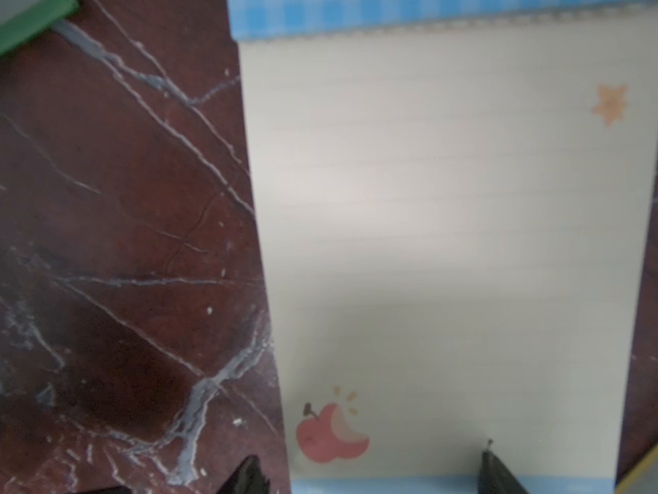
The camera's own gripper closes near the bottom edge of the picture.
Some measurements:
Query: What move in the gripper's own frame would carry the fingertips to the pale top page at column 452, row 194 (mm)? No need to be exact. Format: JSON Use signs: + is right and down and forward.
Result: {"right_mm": 19, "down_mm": -68, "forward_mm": 17}
